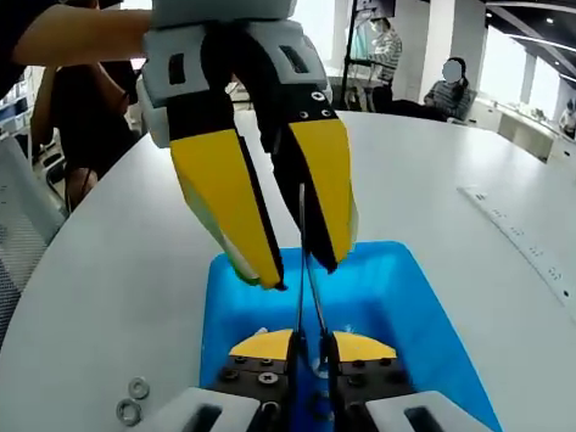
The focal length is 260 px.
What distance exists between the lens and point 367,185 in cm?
33.1

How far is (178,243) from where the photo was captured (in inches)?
9.23

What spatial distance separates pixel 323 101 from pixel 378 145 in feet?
1.36

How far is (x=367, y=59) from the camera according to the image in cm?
152.8

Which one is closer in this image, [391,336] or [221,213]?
[221,213]

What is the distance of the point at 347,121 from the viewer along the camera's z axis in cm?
60.4

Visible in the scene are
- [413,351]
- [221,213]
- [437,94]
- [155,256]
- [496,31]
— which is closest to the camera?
[221,213]

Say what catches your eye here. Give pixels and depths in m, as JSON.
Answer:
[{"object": "container", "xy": [398, 297], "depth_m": 0.155}]

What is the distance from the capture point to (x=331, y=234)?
8.2cm

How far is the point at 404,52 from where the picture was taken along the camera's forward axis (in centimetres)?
315.1

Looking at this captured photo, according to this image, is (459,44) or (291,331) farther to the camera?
(459,44)

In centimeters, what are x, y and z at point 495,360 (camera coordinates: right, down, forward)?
(15.0, 11.0, 12.2)

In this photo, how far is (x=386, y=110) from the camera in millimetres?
1998

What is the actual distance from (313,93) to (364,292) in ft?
0.46

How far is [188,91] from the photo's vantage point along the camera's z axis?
7.9 cm

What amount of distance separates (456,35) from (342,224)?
14.119 ft

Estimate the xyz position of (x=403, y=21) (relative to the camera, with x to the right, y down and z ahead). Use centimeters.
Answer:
(170.2, -307.5, 286.5)

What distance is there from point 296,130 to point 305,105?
1.3 cm
